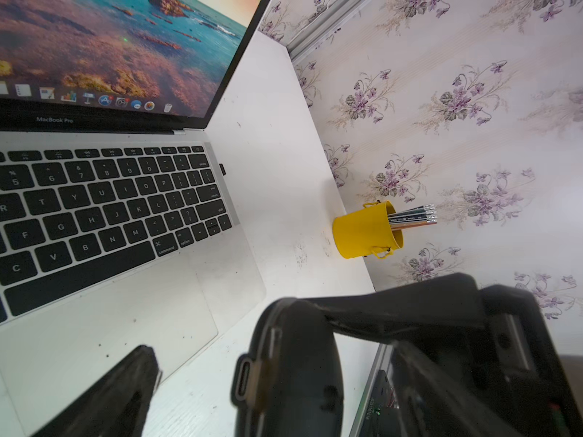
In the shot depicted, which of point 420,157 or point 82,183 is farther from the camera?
point 420,157

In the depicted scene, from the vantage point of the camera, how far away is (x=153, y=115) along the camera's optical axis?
23.4cm

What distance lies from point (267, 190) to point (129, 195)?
8.23 inches

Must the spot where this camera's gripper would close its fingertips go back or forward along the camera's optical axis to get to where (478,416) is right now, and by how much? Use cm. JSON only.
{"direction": "back", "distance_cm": 3.1}

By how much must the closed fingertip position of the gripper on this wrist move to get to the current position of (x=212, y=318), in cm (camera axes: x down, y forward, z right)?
(4.7, 15.4, -7.6)

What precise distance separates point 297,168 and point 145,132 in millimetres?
297

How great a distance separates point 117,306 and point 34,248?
0.216 ft

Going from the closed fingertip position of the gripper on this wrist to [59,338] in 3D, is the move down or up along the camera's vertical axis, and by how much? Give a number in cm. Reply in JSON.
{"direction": "down", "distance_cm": 2.6}

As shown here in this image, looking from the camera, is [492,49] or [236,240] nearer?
[236,240]

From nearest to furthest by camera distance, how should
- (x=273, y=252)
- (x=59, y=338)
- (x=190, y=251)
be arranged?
1. (x=59, y=338)
2. (x=190, y=251)
3. (x=273, y=252)

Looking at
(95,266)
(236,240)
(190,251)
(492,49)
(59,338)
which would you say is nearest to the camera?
(59,338)

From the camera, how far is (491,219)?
0.61 meters

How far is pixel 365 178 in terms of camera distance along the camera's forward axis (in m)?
0.71

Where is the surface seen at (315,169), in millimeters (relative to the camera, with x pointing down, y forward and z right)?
(-104, 559, 51)

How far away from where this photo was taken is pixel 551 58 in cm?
51.3

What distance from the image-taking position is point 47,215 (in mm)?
163

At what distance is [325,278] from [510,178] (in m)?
0.47

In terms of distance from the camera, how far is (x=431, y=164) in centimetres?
63.7

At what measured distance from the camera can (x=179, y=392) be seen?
20.9 centimetres

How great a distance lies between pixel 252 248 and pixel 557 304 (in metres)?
0.72

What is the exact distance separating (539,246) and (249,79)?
27.80 inches

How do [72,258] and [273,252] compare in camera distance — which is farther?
[273,252]

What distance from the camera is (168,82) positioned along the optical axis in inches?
8.56

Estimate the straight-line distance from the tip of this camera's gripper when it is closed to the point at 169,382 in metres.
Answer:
0.17

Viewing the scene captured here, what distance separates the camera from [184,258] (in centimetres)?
24.0

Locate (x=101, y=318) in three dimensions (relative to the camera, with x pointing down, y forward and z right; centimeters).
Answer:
(7.0, 17.5, -14.2)

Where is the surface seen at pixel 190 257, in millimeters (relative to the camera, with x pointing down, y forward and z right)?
(37, 245, -104)
